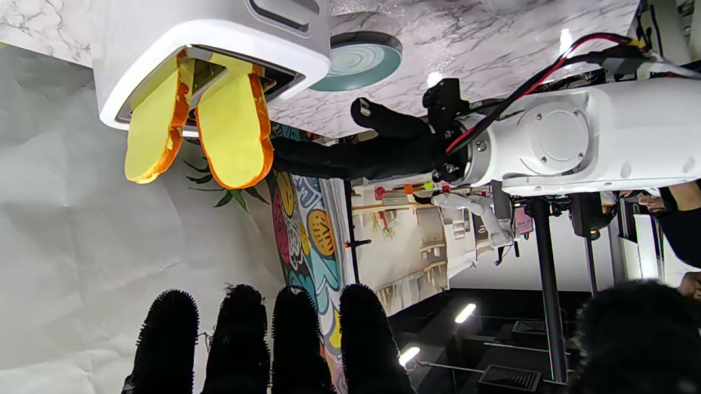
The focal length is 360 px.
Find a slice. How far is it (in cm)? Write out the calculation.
Pixel: (160, 114)
Edges: (144, 183), (169, 77)
Apparent size = √((169 − 144)² + (183 − 77)²) = 109 px
Actual size ≈ 8.3 cm
Distance = focal length × actual size / apparent size = 360 × 8.3 / 109 = 27.4 cm
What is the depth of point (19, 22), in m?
0.432
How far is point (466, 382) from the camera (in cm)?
427.5
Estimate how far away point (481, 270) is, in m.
5.160
